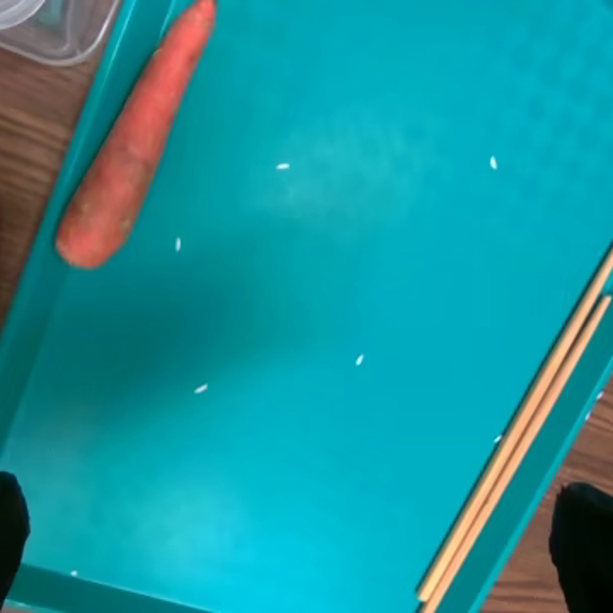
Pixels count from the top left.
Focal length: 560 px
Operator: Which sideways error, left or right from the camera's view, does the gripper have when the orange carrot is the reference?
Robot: Right.
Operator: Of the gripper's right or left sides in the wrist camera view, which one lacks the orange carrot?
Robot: Right.
